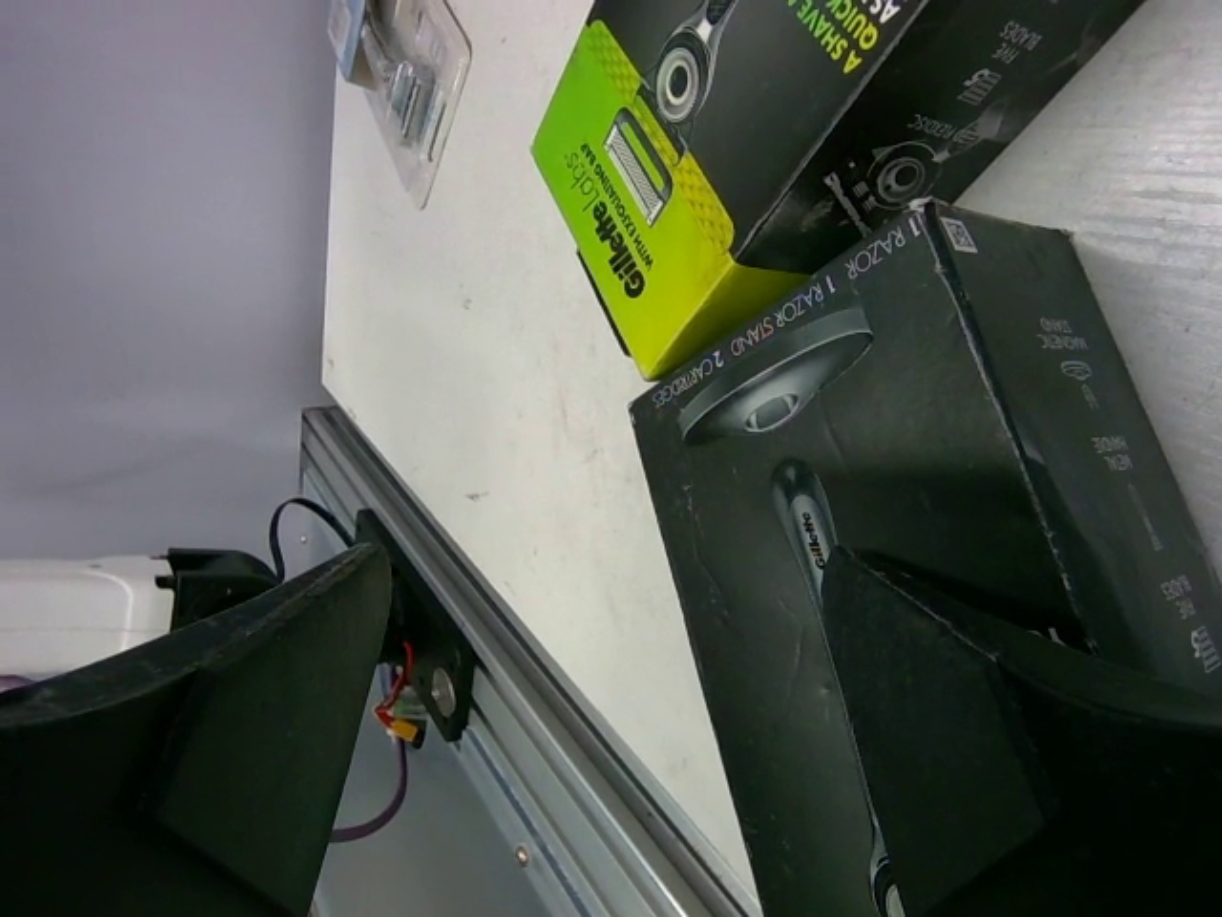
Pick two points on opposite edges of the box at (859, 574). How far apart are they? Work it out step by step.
True size ~ 10.7 cm
Opposite edges: (694, 647), (1157, 443)
Size in pixels = sqrt((1157 - 694)**2 + (647 - 443)**2) = 506 px
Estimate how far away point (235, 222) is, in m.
0.626
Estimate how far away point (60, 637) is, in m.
0.392
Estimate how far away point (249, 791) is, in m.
0.093
